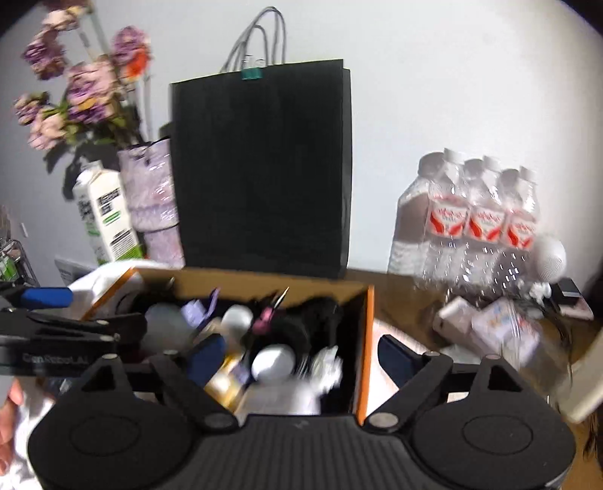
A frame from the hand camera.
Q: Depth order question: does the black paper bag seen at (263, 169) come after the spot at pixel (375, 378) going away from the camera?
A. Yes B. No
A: A
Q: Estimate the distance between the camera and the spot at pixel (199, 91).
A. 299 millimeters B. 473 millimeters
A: A
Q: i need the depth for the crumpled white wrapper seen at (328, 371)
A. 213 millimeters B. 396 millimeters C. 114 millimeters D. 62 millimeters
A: A
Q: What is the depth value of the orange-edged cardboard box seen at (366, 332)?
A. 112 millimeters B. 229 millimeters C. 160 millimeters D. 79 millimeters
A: B
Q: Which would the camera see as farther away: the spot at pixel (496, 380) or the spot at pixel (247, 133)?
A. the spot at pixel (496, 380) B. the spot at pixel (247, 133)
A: B
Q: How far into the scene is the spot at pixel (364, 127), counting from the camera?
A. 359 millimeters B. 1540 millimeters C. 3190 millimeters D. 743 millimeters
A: A
